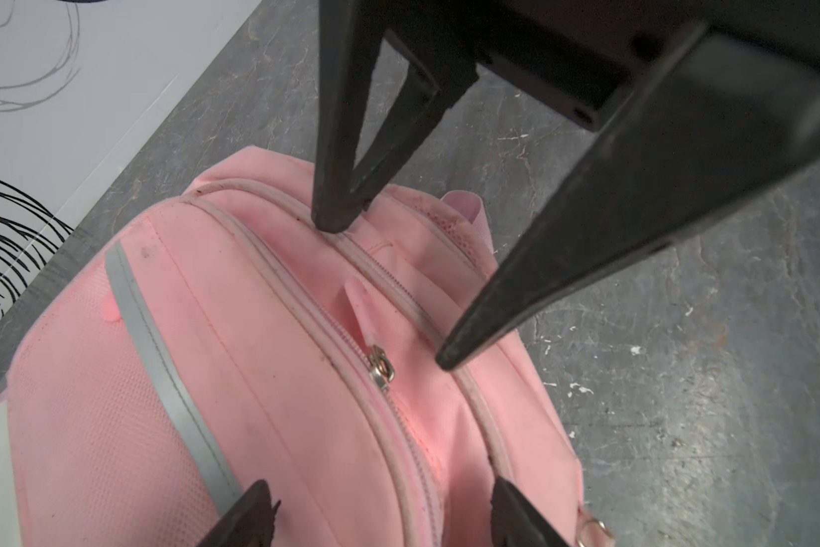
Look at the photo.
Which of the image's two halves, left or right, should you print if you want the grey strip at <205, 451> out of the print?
Right
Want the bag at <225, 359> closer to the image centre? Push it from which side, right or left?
Left
